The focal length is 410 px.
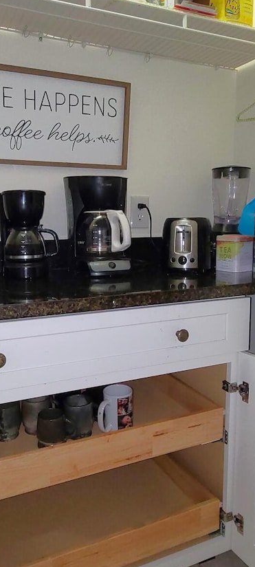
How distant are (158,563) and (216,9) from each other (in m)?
1.72

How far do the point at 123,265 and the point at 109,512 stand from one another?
74cm

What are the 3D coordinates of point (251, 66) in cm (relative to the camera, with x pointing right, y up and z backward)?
(50, 88, -168)

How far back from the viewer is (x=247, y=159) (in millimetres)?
1727

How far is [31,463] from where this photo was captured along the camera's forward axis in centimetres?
97

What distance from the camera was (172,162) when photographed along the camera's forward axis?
5.51ft

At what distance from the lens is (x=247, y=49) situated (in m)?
1.50

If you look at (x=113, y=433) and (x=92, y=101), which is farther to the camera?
(x=92, y=101)

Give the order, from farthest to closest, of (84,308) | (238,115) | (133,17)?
(238,115)
(133,17)
(84,308)

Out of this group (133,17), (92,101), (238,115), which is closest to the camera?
(133,17)

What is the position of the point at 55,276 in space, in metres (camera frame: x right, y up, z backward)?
(-0.22, 0.02, -1.24)

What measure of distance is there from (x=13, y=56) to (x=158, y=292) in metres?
0.96

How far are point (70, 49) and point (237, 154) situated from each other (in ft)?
2.66

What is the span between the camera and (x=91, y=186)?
1.31 meters

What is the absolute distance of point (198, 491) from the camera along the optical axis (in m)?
1.34

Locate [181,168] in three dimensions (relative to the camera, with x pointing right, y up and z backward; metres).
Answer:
(0.22, 0.48, -1.70)

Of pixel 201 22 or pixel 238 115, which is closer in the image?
pixel 201 22

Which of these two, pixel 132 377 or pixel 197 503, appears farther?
pixel 197 503

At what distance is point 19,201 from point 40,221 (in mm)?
281

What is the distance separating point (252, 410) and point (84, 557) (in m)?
0.57

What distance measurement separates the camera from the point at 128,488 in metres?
1.38

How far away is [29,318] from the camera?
2.88 feet

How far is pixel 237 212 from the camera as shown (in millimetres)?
1717
